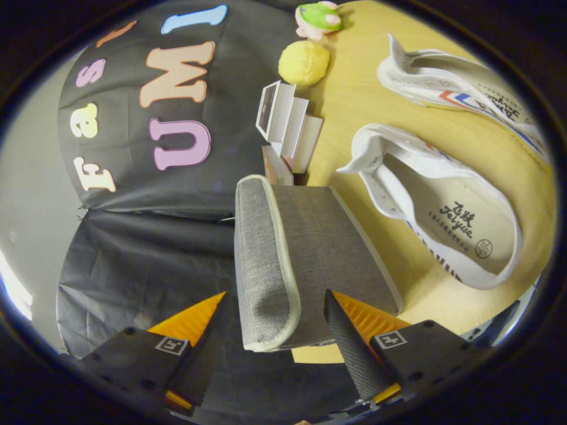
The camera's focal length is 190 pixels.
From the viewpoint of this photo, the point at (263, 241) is 0.197 meters away.
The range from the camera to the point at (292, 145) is 0.440 meters.
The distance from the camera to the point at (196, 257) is 0.894 meters.
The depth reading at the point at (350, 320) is 0.090 meters.
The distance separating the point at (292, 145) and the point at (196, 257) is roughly 0.787 meters.
